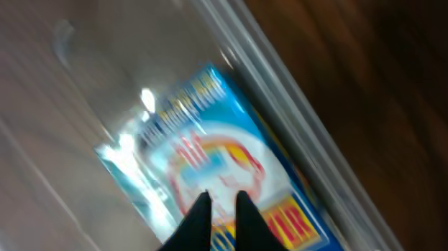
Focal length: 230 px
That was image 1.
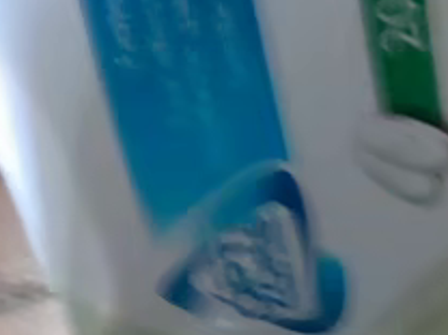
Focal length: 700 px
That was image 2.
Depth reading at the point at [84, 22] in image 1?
Its depth is about 17 cm.
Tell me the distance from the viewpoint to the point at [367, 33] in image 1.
I'd say 16 cm.
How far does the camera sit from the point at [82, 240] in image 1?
It's about 20 cm away.
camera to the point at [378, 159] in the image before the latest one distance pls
Roughly 18 cm.
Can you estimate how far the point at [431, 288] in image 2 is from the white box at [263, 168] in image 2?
I'd say 2 cm.
